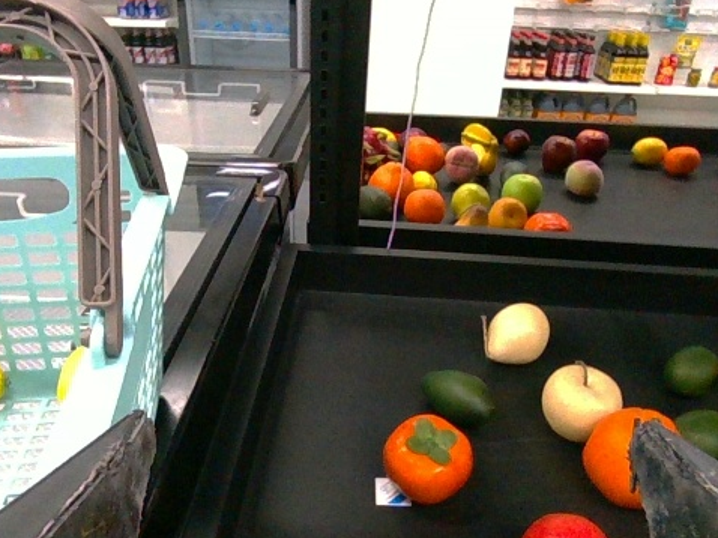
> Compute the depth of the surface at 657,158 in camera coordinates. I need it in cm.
157.8 centimeters
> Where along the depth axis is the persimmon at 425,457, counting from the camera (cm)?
56.7 centimeters
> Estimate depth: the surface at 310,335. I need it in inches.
33.1 inches
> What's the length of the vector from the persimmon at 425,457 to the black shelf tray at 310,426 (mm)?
164 millimeters
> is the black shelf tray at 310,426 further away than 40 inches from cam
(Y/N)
N
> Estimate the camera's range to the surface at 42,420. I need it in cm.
44.6 centimeters
